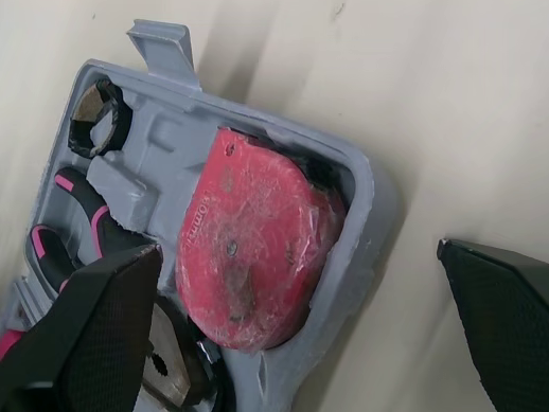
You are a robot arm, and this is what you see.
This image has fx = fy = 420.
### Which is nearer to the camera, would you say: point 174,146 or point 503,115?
In the comparison between point 174,146 and point 503,115, the closer to the camera is point 503,115.

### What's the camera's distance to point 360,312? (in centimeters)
The z-distance from the camera to point 360,312 is 11.1 cm.

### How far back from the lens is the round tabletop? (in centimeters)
I can't tell, because I don't see any round tabletop.

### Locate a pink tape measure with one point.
253,240

